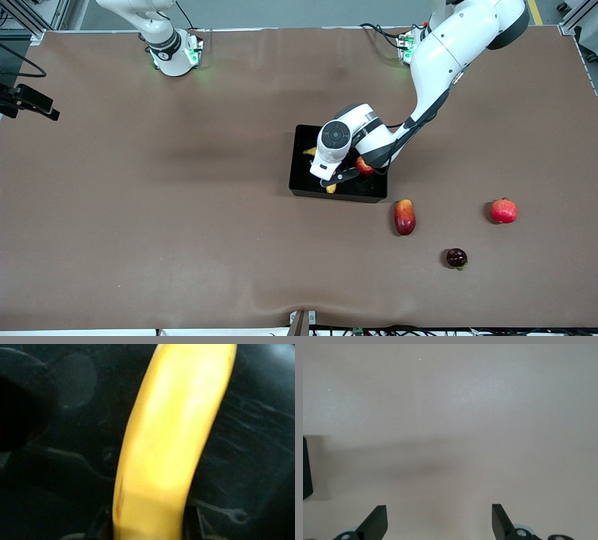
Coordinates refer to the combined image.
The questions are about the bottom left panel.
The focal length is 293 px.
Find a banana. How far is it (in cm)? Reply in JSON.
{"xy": [172, 464], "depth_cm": 12.6}
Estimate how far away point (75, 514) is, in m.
0.19
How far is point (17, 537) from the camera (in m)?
0.20
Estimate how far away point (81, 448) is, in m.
0.18
